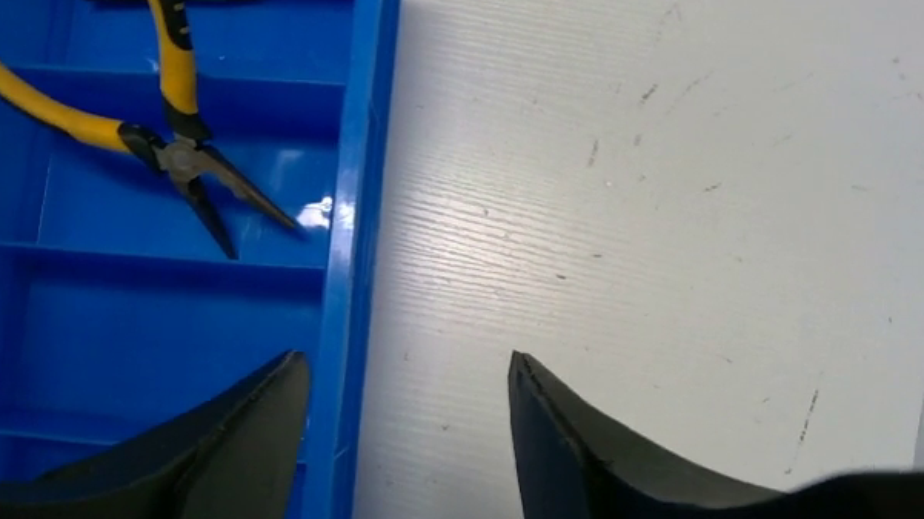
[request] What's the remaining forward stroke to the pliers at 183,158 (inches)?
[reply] 5.8 inches
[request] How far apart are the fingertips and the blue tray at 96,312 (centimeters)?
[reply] 24.3 centimeters
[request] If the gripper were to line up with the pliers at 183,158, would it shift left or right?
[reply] Left
